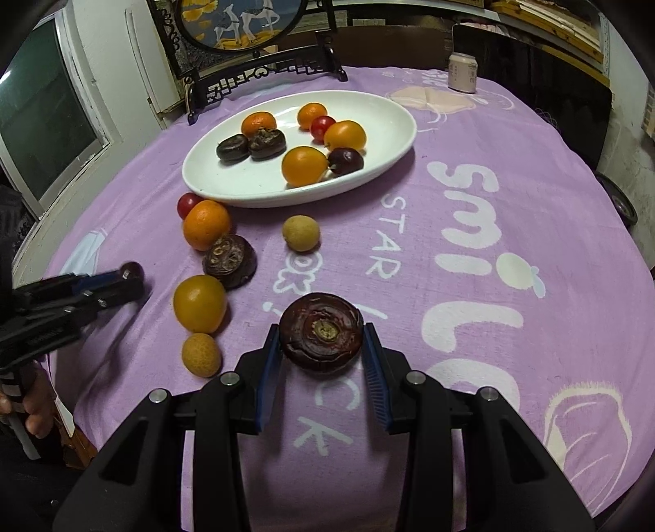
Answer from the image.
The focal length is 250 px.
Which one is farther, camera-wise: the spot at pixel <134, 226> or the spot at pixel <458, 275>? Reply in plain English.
The spot at pixel <134, 226> is the more distant one.
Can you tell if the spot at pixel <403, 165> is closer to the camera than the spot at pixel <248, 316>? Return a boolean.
False
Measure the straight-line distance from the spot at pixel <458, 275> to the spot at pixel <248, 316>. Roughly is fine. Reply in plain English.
Straight line: 14 cm.
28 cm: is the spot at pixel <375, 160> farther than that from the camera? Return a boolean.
False
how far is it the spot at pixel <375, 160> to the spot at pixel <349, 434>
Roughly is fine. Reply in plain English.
About 22 cm.
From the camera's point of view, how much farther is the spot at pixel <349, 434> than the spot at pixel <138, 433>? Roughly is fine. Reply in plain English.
Roughly 6 cm farther from the camera.
